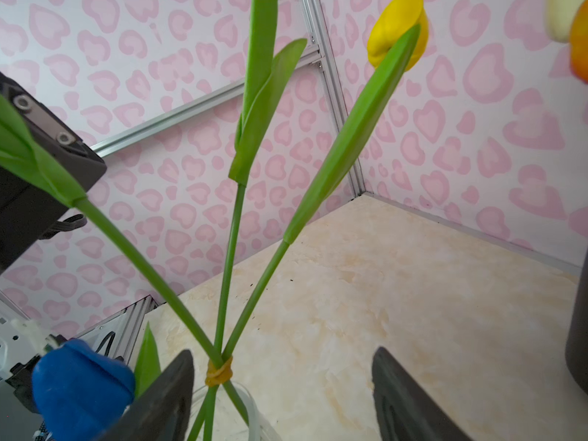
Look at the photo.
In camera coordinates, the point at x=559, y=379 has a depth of 25.9 cm.
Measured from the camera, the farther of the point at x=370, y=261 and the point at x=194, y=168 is the point at x=194, y=168.
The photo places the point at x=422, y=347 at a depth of 33.0 cm.
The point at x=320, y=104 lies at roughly 72.8 cm from the camera.
